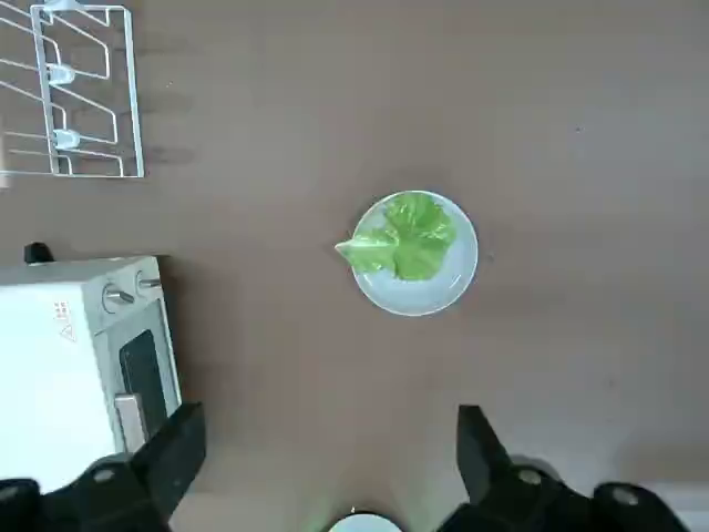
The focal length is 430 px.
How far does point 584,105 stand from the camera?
592 mm

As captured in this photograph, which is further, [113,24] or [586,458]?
[586,458]

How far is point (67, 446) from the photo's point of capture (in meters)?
0.51

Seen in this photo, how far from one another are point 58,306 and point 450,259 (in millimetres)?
499

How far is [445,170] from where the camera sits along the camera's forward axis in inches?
24.40

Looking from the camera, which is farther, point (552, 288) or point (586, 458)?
point (586, 458)

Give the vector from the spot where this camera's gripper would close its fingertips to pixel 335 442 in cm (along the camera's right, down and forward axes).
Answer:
(-2.8, 23.6, 56.4)

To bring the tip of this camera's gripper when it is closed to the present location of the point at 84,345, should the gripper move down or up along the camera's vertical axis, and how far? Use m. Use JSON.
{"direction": "down", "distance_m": 0.031}

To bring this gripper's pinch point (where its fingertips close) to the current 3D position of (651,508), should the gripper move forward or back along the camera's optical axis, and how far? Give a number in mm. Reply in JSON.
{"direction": "back", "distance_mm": 70}

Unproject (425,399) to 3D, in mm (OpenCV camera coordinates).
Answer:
(113, 206, 696)

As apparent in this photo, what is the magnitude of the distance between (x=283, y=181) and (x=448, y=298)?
0.985 ft

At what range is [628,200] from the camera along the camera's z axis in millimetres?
616

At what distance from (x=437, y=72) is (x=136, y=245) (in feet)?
1.69

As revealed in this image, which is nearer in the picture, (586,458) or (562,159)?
(562,159)

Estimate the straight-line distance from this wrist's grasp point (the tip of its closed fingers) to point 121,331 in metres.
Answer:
0.48

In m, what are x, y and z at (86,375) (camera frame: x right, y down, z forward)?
(-0.307, 0.118, 0.486)

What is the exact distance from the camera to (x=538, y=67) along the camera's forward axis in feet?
1.92

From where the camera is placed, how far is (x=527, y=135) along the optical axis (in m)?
0.60

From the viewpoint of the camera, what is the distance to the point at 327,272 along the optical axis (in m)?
0.66

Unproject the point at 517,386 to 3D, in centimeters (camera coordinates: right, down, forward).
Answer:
(25.8, 18.2, 68.4)

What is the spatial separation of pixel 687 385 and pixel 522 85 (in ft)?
1.74

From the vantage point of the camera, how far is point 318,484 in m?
0.74

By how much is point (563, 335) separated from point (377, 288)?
11.75 inches

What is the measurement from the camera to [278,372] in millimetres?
697

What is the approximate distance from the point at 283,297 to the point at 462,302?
27.7 cm
